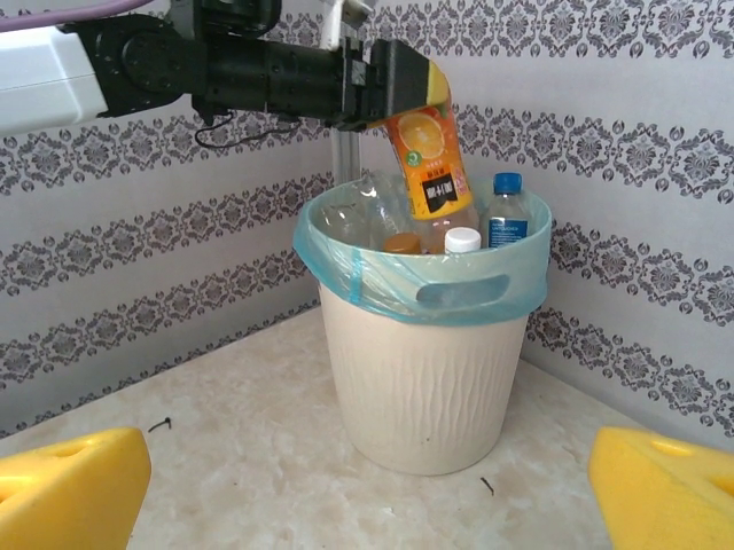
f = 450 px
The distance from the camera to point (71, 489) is 2.8 inches.
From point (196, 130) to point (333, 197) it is 11.6 inches.
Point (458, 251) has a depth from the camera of 15.7 inches.
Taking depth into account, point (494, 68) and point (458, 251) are 13.7 inches apart.
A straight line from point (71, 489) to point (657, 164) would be 23.1 inches long.
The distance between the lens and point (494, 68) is 23.9 inches.
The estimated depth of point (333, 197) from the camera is 21.8 inches.
